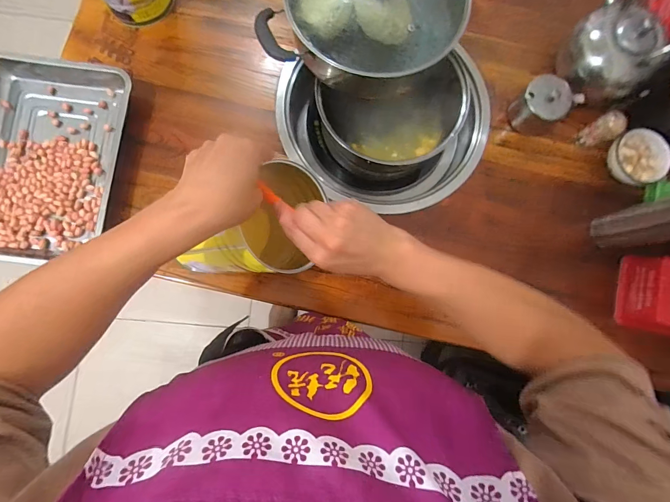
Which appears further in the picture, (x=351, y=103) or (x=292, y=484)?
(x=351, y=103)

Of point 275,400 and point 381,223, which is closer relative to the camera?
point 275,400

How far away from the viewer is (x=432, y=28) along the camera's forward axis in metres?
0.550

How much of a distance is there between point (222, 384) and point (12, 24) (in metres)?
2.155

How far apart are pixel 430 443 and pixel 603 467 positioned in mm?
108

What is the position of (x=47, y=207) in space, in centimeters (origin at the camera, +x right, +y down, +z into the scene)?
(-49.4, -7.4, 58.3)

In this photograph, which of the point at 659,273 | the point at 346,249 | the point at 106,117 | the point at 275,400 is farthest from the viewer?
the point at 106,117

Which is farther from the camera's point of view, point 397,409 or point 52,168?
point 52,168

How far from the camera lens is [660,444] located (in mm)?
226

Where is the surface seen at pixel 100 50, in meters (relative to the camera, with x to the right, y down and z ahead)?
(-0.436, -0.374, 0.630)

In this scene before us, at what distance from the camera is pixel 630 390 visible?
0.256 metres

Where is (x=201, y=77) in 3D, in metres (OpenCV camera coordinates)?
(-0.249, -0.324, 0.632)

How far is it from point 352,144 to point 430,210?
0.190 m

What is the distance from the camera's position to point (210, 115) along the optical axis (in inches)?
24.52

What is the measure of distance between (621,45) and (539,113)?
15.1 centimetres

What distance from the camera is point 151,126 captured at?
59.9 cm

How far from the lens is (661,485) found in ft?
0.673

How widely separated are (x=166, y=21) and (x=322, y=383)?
71.7cm

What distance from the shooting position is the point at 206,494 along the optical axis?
171 mm

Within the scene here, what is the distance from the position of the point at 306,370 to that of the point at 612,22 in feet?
2.448

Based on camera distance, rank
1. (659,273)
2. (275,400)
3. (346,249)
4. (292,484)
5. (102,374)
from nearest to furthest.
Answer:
(292,484) < (275,400) < (346,249) < (659,273) < (102,374)

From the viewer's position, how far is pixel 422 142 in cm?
62.5

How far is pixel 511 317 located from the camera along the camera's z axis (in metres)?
0.298
